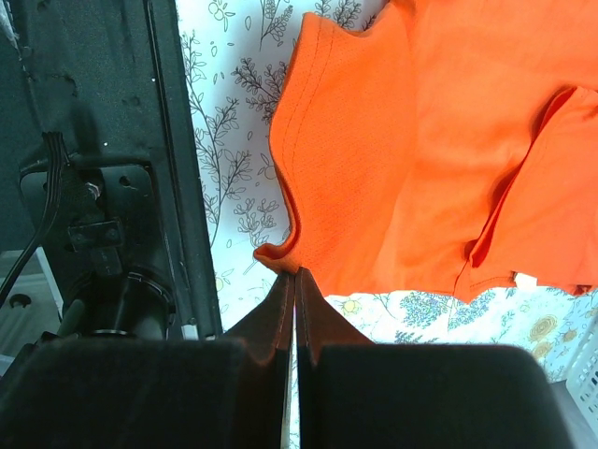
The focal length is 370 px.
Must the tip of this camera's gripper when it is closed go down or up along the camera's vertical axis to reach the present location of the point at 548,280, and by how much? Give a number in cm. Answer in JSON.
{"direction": "down", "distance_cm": 2.9}

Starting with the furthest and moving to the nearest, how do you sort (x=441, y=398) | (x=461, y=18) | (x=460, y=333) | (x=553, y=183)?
(x=460, y=333), (x=553, y=183), (x=461, y=18), (x=441, y=398)

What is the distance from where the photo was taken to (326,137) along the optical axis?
0.588 ft

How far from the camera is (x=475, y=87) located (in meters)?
0.24

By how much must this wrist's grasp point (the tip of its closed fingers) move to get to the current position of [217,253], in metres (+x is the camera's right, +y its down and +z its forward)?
(-0.056, -0.001, 0.109)

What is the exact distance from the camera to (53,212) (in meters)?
0.21

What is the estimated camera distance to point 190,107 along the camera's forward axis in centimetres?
21.1

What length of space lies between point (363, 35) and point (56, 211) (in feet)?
0.65

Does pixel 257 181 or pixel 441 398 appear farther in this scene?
pixel 257 181

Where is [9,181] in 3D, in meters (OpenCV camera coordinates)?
(-0.161, -0.026, 0.202)

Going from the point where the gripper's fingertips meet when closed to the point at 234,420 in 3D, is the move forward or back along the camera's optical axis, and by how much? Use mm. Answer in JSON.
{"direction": "back", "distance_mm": 114}

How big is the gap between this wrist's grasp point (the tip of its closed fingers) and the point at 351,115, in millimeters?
90

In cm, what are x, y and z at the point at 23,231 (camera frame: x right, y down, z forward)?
(-16.4, 0.2, 21.6)

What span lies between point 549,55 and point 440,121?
0.291 ft

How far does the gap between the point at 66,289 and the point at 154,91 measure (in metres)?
0.14

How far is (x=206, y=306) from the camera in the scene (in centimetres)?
27.8

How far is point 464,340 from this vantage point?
15.04 inches

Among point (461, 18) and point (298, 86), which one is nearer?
point (298, 86)

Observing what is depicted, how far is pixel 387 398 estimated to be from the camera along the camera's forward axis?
1.23 inches

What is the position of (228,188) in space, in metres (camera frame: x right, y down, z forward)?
(-0.046, -0.026, 0.237)

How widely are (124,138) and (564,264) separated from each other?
0.38 meters

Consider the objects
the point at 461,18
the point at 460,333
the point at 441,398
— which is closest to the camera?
the point at 441,398

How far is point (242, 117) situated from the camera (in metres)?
0.22

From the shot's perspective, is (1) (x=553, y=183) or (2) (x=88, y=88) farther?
(1) (x=553, y=183)

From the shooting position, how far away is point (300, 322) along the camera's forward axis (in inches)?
3.62

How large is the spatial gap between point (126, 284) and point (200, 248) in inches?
2.08

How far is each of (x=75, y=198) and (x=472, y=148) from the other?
0.859 ft
